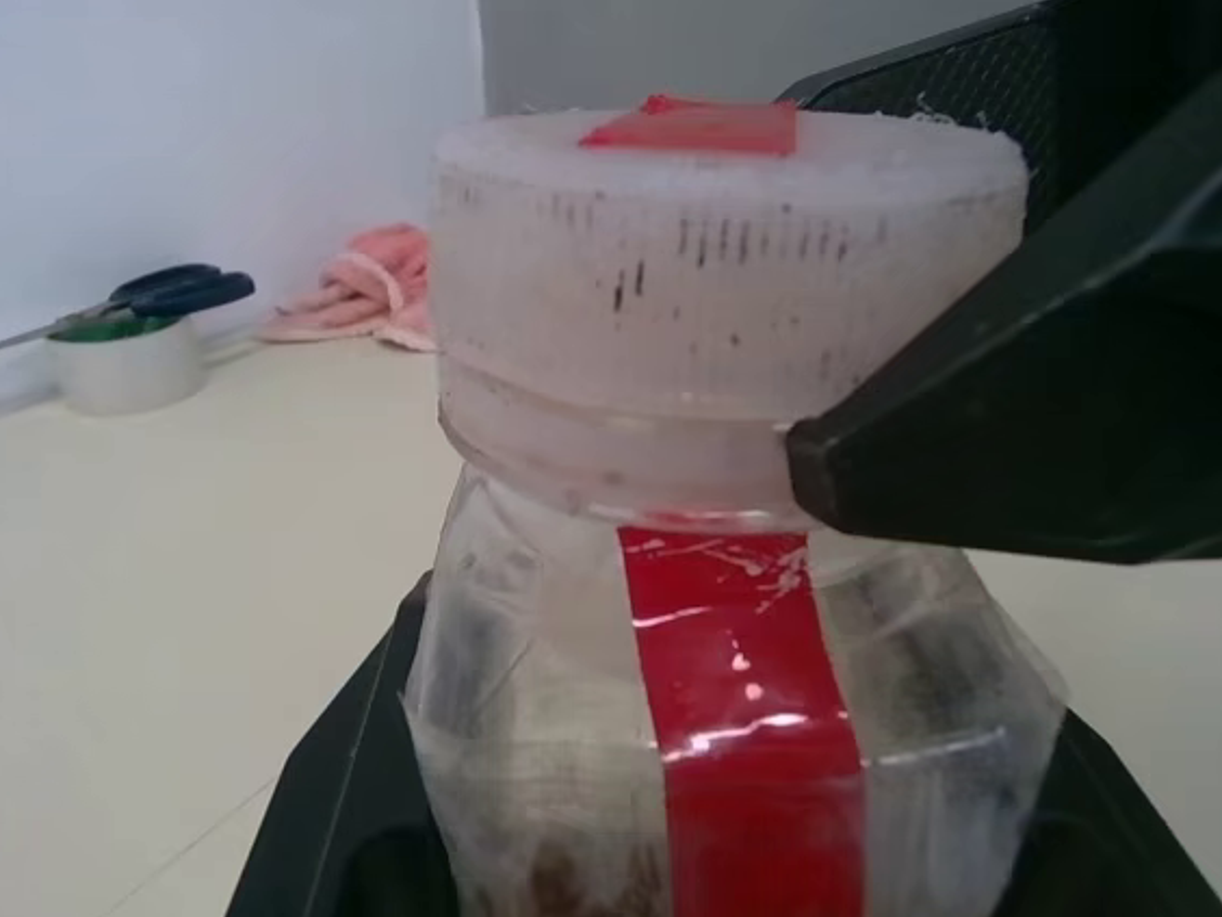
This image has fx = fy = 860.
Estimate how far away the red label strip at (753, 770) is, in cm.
5.8
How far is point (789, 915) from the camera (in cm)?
5.8
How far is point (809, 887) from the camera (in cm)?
5.7
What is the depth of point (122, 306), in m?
0.55
